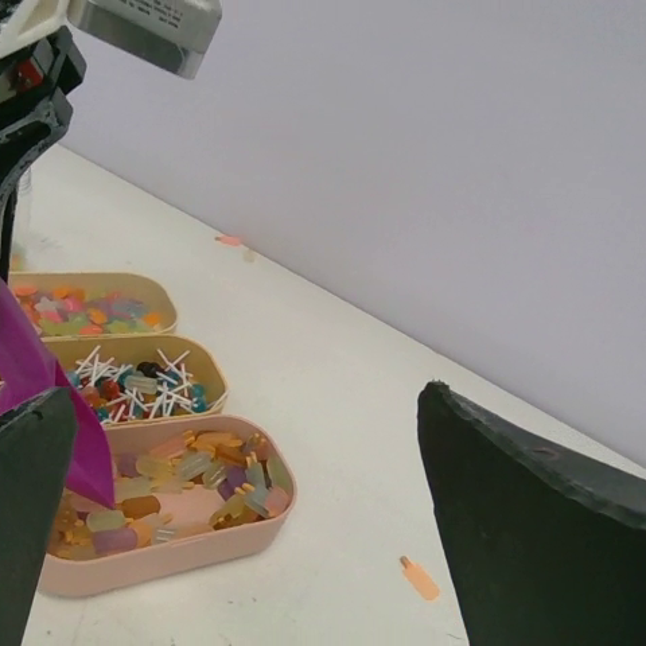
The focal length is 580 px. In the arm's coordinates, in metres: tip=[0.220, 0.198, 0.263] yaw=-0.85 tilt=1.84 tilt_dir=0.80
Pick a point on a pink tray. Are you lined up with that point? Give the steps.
Pink tray: at (72, 578)
Going straight down, the gripper lands: below the picture
Error right in the picture ≈ -0.046 m
Error up in the picture ≈ 0.081 m
Picture right, in the arm's axes = (cos(yaw), sin(yaw)) = (cos(-0.85), sin(-0.85)) = (0.660, -0.751)
Picture up, in the arm's axes = (-sin(yaw), cos(yaw)) = (0.751, 0.660)
Move = error right * picture right + error up * picture up = -0.046 * (0.660, -0.751) + 0.081 * (0.751, 0.660) = (0.030, 0.088) m
Goal = tip + move = (0.220, 0.198) + (0.030, 0.088) = (0.250, 0.286) m
Distance to move = sqrt(0.030^2 + 0.088^2) = 0.093 m
Lined up (within 0.02 m)? 0.093 >= 0.02, so no
